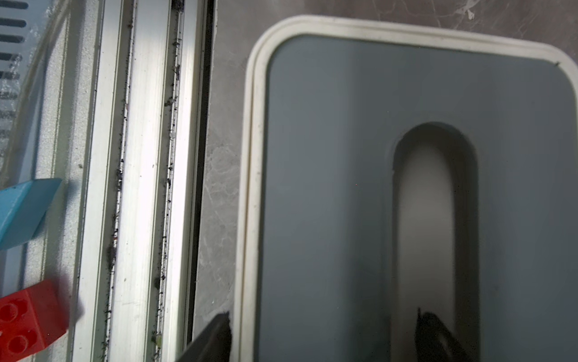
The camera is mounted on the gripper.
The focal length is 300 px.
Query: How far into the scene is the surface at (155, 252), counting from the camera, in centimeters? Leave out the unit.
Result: 21.3
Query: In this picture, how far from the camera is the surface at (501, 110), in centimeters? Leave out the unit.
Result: 9.6
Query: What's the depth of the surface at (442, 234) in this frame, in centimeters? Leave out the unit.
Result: 9.8
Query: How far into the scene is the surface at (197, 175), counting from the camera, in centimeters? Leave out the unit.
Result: 21.5
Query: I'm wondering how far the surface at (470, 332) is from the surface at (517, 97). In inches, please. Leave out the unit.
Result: 3.0
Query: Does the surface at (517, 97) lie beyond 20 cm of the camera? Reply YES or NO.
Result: NO
